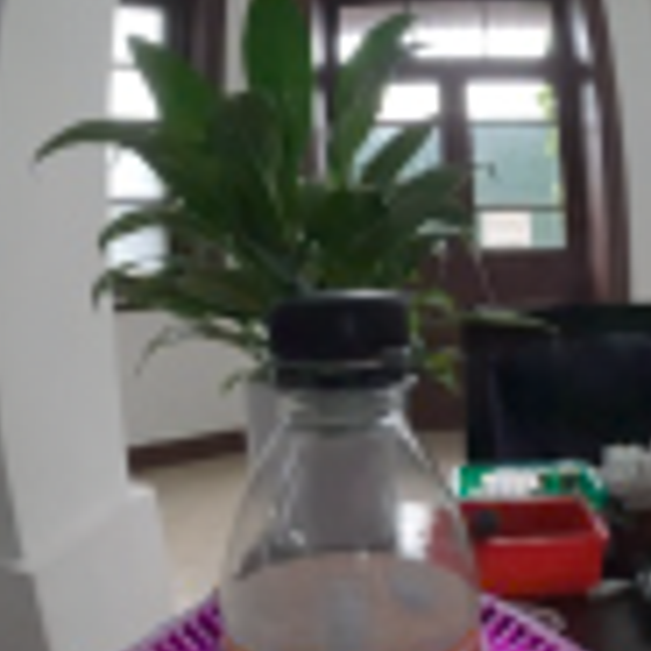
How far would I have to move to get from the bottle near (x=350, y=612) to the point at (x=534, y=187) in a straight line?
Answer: 150.1 inches
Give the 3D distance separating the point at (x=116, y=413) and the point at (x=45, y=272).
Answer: 16.5 inches
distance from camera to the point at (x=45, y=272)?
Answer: 46.9 inches
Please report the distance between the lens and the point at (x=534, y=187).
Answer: 140.7 inches
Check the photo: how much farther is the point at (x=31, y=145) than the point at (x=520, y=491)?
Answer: 23.1 inches
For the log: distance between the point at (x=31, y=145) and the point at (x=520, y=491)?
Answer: 43.9 inches
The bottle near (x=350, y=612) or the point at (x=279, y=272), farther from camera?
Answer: the point at (x=279, y=272)
